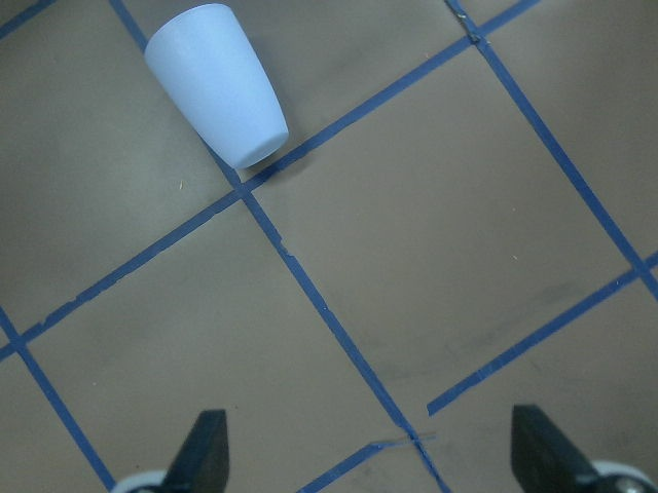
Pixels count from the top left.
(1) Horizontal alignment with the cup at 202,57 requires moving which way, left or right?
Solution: Left, I think.
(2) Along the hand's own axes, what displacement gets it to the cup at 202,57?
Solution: Shift 10.8cm left, 17.7cm up and 20.5cm forward.
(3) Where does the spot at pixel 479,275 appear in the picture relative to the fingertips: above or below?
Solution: The spot at pixel 479,275 appears above the fingertips in the picture.
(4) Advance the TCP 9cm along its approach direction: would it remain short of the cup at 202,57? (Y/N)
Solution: Y
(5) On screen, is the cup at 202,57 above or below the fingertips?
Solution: In the image, the cup at 202,57 is above the fingertips.
